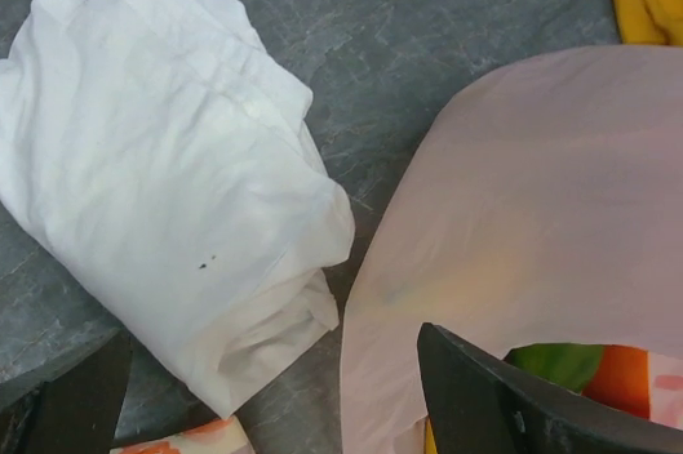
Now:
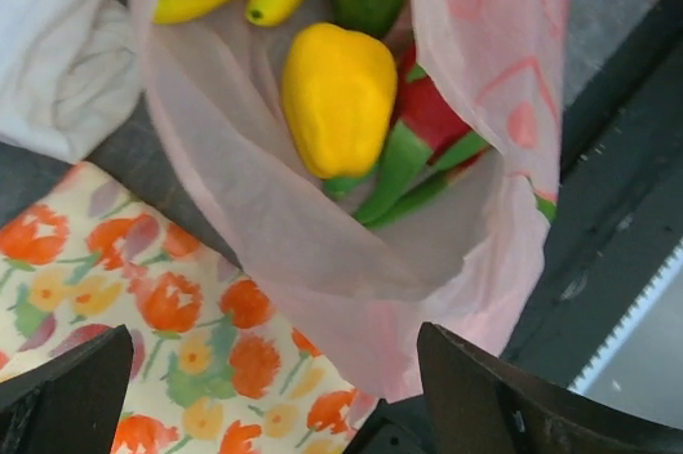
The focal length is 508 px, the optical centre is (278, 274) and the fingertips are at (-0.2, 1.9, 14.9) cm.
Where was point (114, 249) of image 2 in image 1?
out of view
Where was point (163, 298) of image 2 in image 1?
out of view
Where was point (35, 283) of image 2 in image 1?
out of view
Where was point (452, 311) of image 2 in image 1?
out of view
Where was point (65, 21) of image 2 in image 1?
[282, 285]
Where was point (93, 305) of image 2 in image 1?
out of view
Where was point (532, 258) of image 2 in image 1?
out of view
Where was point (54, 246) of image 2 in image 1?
out of view
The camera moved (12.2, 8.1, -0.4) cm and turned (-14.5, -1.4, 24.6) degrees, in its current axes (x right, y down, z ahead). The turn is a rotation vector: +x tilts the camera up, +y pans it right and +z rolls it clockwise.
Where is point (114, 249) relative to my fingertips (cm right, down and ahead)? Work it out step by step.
Same point in image 1: out of view, so can't triangulate
Depth ≈ 31.0 cm
Right of the camera = (x − centre x) × depth / focal length = (114 − 278) × 31.0 / 508 = -10.0 cm
Down from the camera = (y − centre y) × depth / focal length = (249 − 274) × 31.0 / 508 = -1.5 cm
Offset = (right, down, depth) − fingertips = (-10.0, -1.5, 31.0) − (-0.2, 1.9, 14.9) = (-9.8, -3.4, 16.1) cm
Between the fingers? no
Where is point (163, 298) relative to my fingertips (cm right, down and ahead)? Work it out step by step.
Same point in image 1: out of view, so can't triangulate
Depth ≈ 31.9 cm
Right of the camera = (x − centre x) × depth / focal length = (163 − 278) × 31.9 / 508 = -7.2 cm
Down from the camera = (y − centre y) × depth / focal length = (298 − 274) × 31.9 / 508 = 1.5 cm
Offset = (right, down, depth) − fingertips = (-7.2, 1.5, 31.9) − (-0.2, 1.9, 14.9) = (-7.0, -0.4, 17.0) cm
Between the fingers? no
